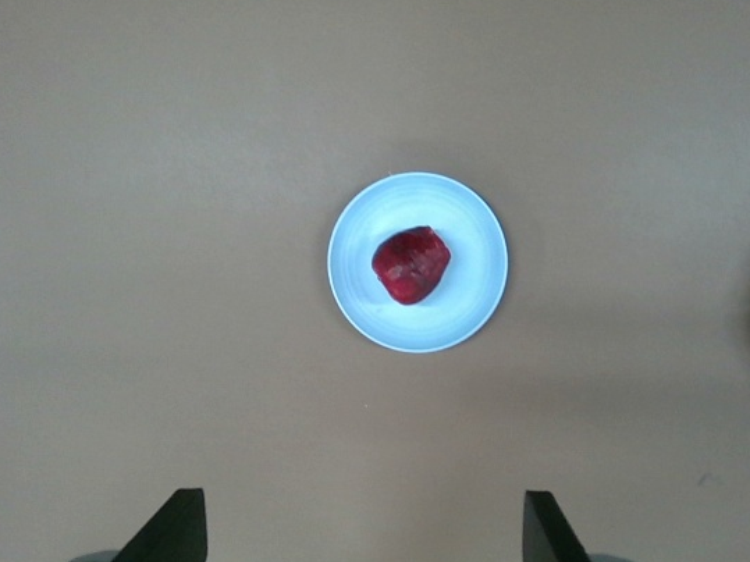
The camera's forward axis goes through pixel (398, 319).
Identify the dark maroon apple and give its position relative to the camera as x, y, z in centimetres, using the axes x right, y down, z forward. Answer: 1.3, -5.9, 55.0
